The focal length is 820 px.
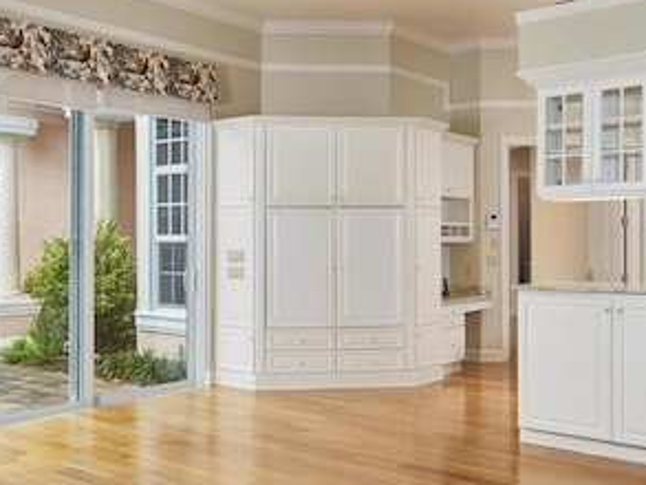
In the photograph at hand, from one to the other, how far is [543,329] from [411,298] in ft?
7.57

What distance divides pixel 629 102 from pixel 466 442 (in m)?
2.28

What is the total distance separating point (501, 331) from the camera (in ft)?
27.7

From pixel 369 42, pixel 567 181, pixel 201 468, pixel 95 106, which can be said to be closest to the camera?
pixel 201 468

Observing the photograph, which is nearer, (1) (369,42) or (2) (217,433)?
(2) (217,433)

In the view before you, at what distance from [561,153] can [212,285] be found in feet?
10.7

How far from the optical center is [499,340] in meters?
8.43

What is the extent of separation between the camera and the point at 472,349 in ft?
27.7

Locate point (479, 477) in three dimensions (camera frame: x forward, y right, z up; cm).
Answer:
(424, 83, -125)

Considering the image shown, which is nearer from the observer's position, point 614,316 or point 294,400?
point 614,316

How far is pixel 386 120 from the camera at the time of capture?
7.13 m

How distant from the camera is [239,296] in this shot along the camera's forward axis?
7.04 meters

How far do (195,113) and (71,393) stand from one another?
8.44 ft

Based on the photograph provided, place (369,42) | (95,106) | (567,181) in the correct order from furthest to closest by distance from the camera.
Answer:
(369,42) > (95,106) > (567,181)

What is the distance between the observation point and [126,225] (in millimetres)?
7211

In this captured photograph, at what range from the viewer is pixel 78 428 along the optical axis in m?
5.44

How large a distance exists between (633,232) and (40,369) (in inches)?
215

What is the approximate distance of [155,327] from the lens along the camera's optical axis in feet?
23.6

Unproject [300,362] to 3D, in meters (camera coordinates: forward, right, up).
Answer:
(6.92, -0.19, -1.04)

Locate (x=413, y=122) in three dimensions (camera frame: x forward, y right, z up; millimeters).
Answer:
(7207, 775, 1015)

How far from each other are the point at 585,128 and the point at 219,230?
3.31 m

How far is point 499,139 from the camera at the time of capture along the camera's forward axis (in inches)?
334

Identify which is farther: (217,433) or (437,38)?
(437,38)
